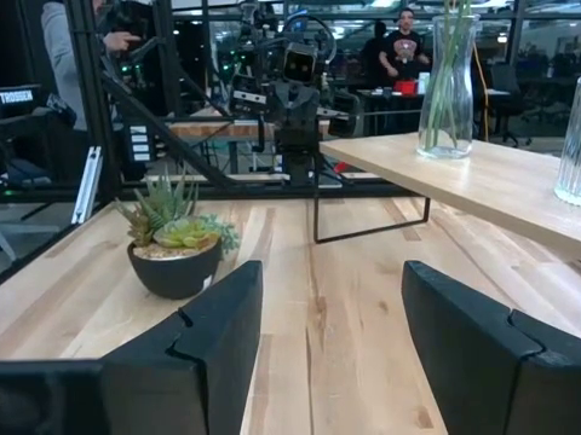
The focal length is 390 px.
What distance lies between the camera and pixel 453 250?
535 mm

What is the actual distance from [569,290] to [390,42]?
372.8 cm

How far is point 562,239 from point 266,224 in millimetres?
460

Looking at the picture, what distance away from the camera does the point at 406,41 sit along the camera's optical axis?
362.1 cm

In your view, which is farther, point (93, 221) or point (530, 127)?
point (530, 127)

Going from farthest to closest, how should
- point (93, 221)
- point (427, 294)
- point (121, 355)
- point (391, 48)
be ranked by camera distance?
point (391, 48) → point (93, 221) → point (427, 294) → point (121, 355)

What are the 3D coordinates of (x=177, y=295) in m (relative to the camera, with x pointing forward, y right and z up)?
(0.428, -0.121, -0.084)

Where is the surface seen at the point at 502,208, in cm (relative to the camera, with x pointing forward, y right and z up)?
(27.0, 14.9, 0.6)

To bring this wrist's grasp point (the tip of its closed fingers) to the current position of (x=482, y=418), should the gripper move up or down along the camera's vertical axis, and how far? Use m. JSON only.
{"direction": "down", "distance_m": 0.018}

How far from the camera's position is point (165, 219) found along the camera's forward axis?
44.2cm

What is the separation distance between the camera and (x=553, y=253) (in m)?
0.519

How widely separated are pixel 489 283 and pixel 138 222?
406 millimetres

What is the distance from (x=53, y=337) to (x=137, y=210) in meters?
0.148

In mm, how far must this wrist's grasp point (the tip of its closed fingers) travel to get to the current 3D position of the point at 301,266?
400

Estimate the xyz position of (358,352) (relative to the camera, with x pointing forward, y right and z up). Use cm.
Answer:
(35.3, 6.2, -12.1)

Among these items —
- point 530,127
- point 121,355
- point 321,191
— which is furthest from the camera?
point 530,127

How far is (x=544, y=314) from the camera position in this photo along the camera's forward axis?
392 millimetres

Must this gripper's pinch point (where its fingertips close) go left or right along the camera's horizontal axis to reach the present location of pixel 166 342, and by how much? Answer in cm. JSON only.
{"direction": "left", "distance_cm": 3.4}

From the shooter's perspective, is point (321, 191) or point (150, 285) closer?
point (150, 285)

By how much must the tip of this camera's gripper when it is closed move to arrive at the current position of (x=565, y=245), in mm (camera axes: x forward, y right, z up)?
(118, 149, 0)

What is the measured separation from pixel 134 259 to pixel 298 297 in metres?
0.178

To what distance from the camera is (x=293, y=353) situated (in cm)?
35.4

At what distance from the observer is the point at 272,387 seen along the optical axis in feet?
1.046

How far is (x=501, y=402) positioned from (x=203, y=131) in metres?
1.702

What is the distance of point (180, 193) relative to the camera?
0.465 m

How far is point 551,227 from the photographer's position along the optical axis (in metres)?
0.236
